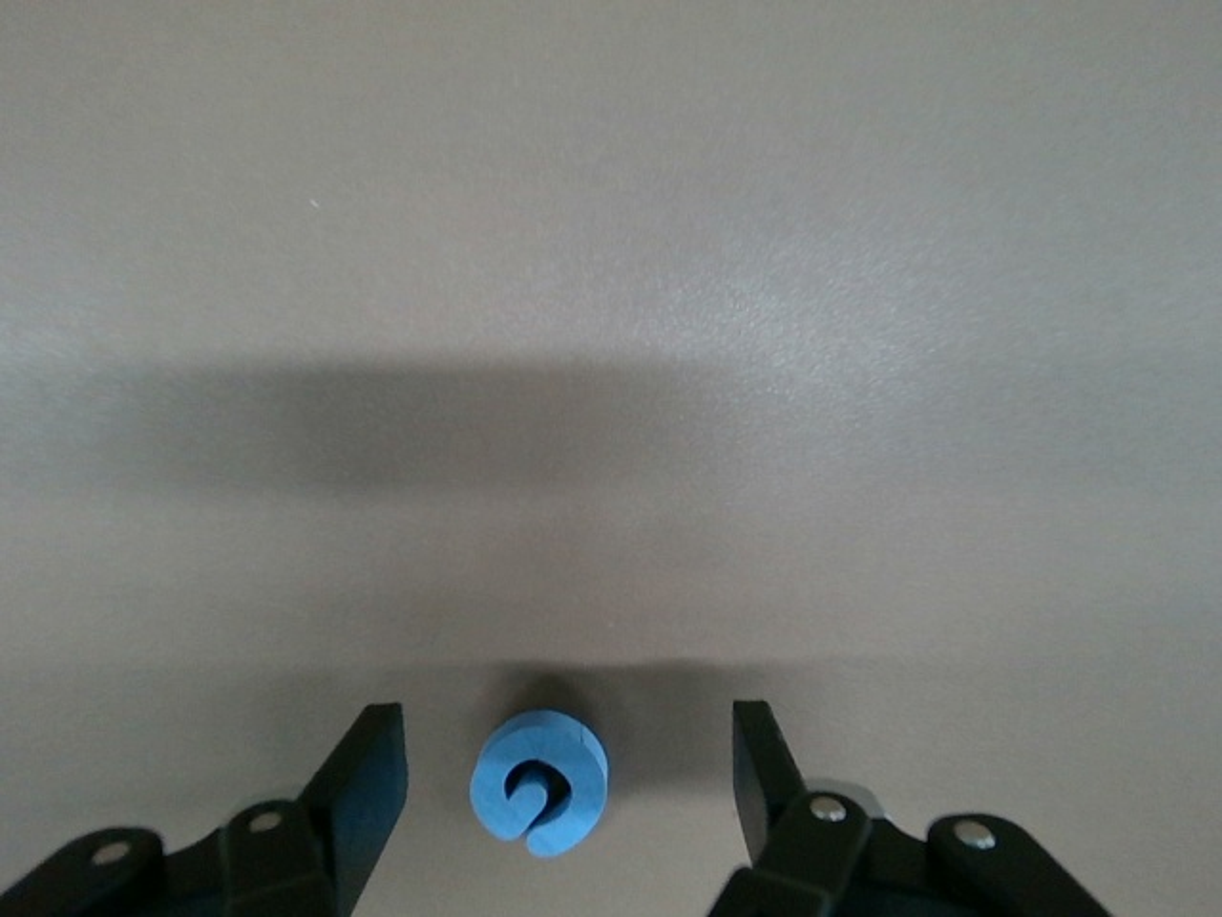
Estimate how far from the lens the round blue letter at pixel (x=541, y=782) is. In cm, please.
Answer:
Roughly 17.3 cm.
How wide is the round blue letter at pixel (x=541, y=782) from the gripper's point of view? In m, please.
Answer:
Roughly 0.032 m.
